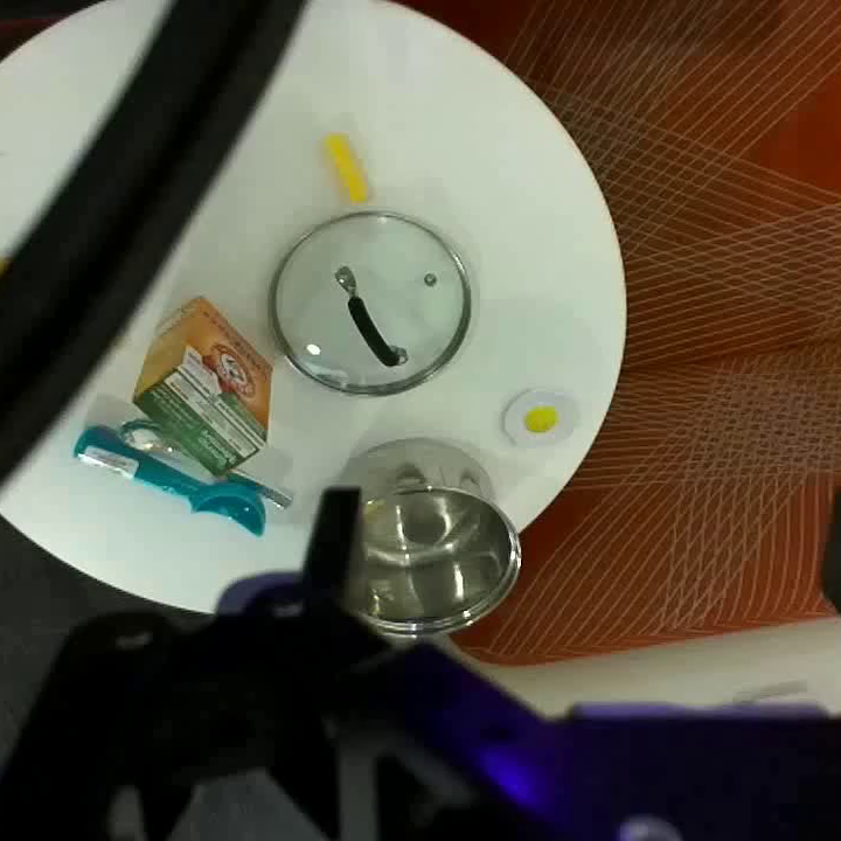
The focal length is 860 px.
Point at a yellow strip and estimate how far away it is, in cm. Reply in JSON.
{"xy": [346, 167], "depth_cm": 65.0}
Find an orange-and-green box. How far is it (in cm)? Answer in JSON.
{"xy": [209, 381], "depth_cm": 62.0}
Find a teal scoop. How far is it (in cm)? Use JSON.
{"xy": [162, 474], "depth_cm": 76.1}
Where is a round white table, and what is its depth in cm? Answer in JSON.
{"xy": [519, 212], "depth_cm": 69.3}
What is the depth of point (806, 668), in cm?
85.3
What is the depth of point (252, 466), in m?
0.795
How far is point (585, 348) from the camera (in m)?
0.771
